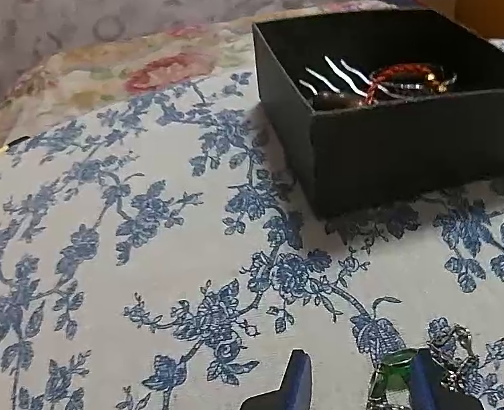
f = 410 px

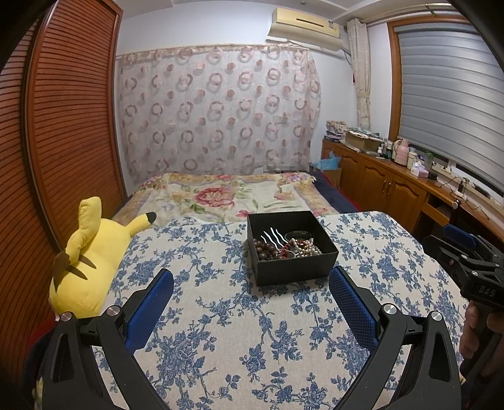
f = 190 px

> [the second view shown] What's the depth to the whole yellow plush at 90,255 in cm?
42
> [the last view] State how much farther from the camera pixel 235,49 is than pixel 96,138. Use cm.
74
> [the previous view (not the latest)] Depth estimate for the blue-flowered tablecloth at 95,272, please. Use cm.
19
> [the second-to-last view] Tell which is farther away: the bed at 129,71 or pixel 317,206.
bed at 129,71
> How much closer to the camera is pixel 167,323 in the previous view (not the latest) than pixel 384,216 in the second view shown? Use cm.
31
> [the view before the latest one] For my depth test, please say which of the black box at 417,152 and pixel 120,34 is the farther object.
pixel 120,34
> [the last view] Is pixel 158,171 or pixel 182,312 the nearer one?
pixel 182,312
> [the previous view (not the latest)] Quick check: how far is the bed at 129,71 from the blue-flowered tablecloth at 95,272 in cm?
108
